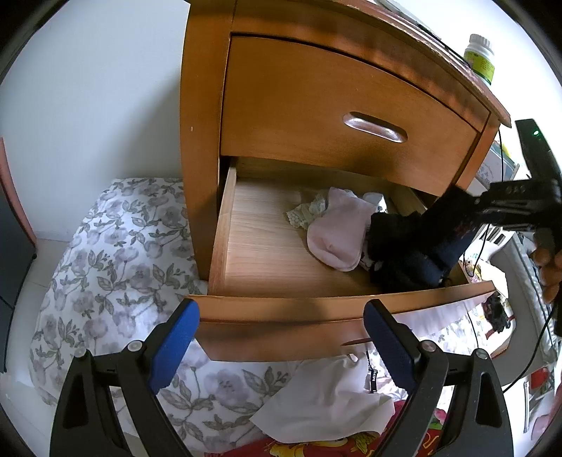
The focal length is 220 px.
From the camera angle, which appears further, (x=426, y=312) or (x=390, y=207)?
(x=390, y=207)

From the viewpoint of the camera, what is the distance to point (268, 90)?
0.602 ft

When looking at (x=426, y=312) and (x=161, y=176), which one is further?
(x=161, y=176)

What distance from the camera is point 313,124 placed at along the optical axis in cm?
21.8

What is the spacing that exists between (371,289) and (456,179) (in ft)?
0.815

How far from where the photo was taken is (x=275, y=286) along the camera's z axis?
24.9 centimetres

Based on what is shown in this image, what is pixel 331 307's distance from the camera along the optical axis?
5.38 inches

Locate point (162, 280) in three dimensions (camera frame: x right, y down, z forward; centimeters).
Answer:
(-24.2, 8.1, 39.4)

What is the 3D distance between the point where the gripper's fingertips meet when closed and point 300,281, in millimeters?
132

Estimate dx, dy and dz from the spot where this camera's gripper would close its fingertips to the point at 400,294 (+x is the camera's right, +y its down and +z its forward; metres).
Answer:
(0.098, 0.008, 0.022)

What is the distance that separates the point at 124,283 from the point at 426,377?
497 mm

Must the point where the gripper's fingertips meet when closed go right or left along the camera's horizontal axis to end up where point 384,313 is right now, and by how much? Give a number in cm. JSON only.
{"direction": "right", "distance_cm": 5.1}

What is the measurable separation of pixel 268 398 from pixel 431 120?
48.5 centimetres

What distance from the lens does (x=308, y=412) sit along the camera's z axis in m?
0.220

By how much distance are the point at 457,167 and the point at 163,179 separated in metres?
0.770

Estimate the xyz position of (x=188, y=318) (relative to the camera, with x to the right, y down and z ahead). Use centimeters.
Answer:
(-4.6, 3.9, 9.7)

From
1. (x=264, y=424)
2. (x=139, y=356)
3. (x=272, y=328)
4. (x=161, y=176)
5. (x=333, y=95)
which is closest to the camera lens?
(x=139, y=356)

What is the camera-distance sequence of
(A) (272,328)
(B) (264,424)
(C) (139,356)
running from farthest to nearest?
1. (B) (264,424)
2. (A) (272,328)
3. (C) (139,356)

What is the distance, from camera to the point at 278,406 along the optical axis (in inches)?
10.20

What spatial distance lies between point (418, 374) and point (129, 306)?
0.458 meters

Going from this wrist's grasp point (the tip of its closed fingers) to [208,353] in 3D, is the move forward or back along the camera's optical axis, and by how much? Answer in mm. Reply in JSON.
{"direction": "forward", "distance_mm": 53}

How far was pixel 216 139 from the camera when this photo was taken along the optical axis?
0.215 metres

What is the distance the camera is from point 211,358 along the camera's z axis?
20.5 centimetres

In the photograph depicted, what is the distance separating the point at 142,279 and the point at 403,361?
466mm

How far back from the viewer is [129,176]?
60.4 cm

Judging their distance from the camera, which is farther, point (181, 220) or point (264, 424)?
point (181, 220)

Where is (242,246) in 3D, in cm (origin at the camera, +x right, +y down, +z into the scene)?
(-4.9, 0.6, 27.8)
